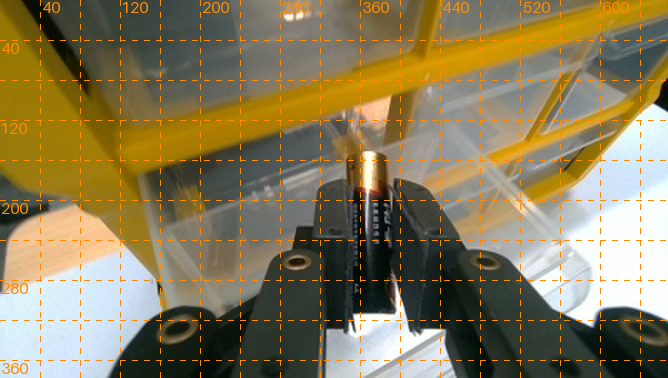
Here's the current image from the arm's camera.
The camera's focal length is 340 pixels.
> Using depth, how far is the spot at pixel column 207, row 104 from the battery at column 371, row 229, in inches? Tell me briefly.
Straight line: 2.8 in.
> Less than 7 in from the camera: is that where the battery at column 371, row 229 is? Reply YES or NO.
YES.
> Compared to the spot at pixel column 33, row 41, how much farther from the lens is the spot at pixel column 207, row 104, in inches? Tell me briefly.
Just about 1.6 in.
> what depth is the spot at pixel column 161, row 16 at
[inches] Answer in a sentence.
Its depth is about 3.7 in.
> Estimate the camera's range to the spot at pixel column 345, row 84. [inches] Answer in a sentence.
I'd estimate 5.1 in.
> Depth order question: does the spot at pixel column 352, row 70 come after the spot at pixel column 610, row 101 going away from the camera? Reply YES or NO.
NO.
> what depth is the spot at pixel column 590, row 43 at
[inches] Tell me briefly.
Somewhere near 7.2 in.
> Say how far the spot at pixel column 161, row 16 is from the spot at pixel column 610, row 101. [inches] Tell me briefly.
Somewhere around 12.7 in.
